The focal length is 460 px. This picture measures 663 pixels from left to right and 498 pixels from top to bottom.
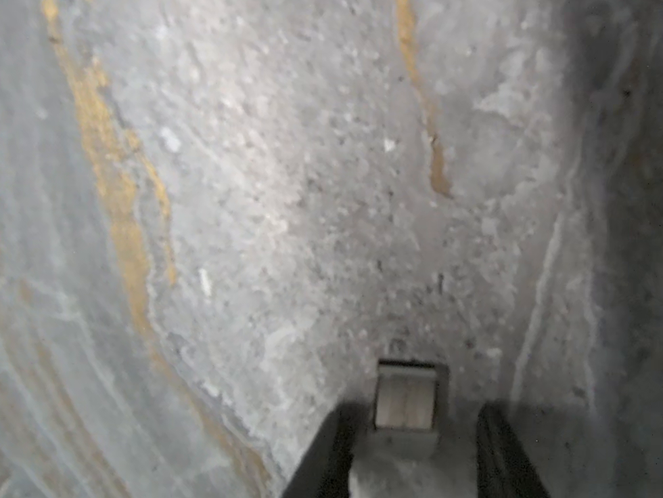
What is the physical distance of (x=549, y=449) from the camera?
9.9cm

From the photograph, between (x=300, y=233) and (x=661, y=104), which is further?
(x=300, y=233)

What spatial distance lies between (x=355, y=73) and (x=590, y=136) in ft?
0.130

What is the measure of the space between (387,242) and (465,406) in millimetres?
39

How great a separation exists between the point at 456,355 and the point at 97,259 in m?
0.070

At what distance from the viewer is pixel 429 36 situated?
65mm

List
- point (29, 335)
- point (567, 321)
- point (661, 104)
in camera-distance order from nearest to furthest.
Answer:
point (661, 104) < point (567, 321) < point (29, 335)

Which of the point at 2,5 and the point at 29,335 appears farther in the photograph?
the point at 29,335

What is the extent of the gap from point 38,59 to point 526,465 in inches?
3.99

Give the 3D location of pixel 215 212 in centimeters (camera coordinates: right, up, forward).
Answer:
(-2.0, 0.7, 8.6)

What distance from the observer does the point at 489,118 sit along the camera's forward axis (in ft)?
0.226

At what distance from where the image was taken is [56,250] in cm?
9.5

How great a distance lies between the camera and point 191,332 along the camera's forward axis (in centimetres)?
9.9

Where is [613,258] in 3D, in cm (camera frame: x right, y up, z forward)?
(5.1, -0.2, 7.6)

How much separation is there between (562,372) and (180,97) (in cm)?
8.6

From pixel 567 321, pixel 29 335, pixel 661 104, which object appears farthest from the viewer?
pixel 29 335

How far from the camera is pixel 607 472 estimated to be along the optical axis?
0.099 metres

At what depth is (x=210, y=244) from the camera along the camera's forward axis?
8.9 cm

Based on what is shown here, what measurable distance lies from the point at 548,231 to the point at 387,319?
3.4 cm

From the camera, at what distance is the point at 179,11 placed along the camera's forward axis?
0.071 meters

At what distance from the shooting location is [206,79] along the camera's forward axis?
7.5cm

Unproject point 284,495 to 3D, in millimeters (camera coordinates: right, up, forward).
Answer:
(-6, -36, 81)

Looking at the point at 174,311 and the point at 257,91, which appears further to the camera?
the point at 174,311
